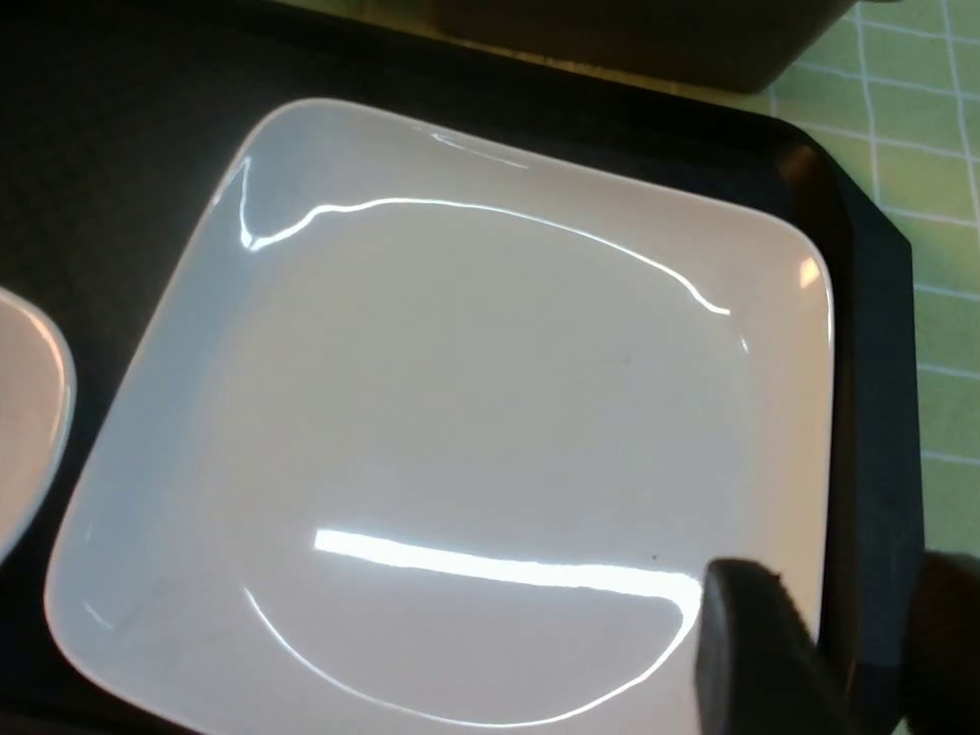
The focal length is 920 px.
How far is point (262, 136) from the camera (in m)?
0.36
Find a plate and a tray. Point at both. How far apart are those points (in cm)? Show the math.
Plate: at (472, 409), depth ~ 34.0 cm
Tray: at (41, 134), depth ~ 37.0 cm
Gap in the image plane ~ 20.4 cm
Depth gap = 37.0 - 34.0 = 3.0 cm
Total distance = sqrt(gap in the image plane**2 + depth gap**2) = sqrt(20.4**2 + 3.0**2) = 20.6 cm
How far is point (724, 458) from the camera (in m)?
0.34
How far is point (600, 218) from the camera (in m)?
0.38
